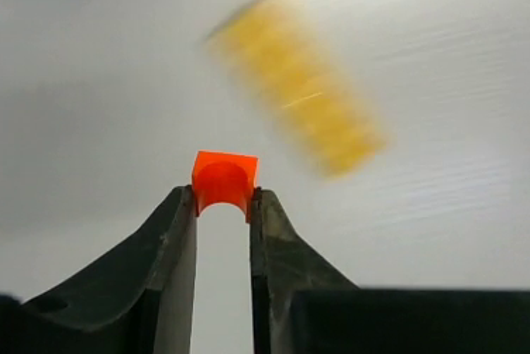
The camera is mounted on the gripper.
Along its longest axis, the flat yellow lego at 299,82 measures 10.5 cm.
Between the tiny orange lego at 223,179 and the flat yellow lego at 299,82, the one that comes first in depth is the tiny orange lego.
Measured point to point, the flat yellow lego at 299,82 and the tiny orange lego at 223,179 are 14.7 cm apart.
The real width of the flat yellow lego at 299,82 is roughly 4.1 cm.
